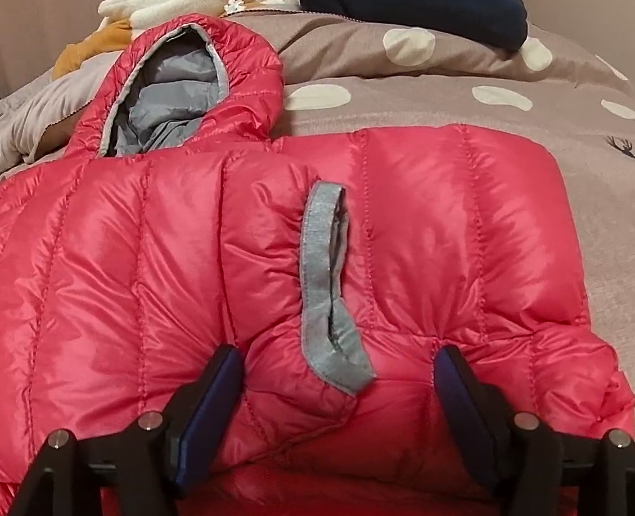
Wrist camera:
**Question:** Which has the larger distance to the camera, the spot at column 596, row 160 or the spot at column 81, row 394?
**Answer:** the spot at column 596, row 160

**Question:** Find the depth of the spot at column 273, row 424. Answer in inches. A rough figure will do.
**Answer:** 4 in

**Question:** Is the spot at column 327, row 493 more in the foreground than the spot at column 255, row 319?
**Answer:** yes

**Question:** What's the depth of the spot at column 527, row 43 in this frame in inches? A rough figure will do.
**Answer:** 12 in

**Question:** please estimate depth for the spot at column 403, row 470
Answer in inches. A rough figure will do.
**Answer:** 3 in

